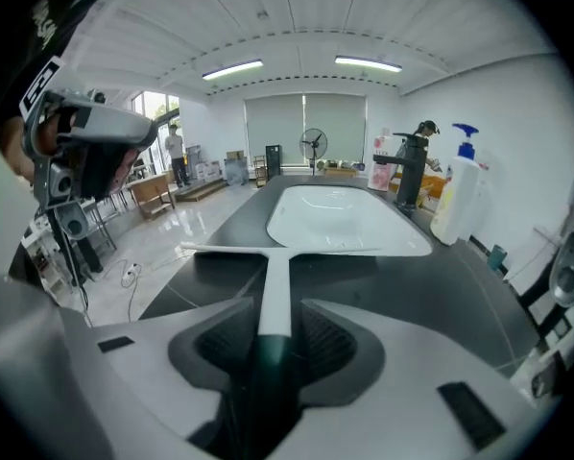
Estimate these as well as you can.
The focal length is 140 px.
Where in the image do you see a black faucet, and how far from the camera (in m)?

(409, 174), 0.3 metres

